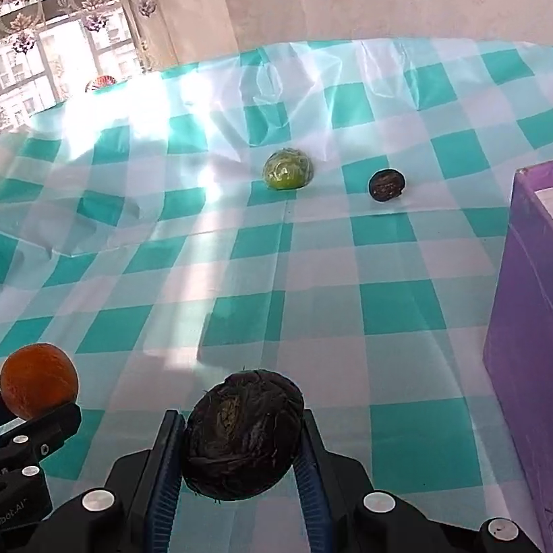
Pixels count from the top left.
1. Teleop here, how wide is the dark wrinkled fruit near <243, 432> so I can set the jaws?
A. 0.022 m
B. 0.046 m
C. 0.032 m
C
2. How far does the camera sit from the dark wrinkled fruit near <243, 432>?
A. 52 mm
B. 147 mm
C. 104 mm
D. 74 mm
C
